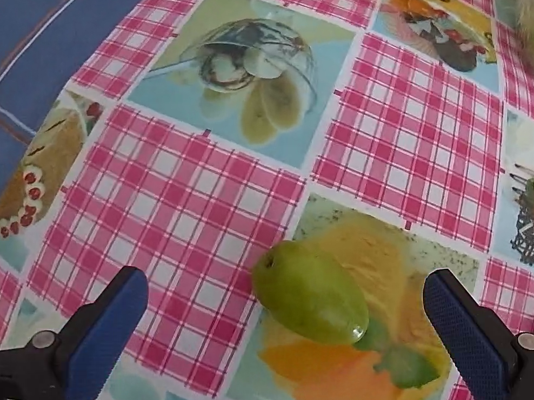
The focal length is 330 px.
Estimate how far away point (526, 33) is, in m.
0.228
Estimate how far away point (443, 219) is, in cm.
17.7
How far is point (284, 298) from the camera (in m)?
0.125
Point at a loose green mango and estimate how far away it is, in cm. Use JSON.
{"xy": [311, 299], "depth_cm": 12.5}
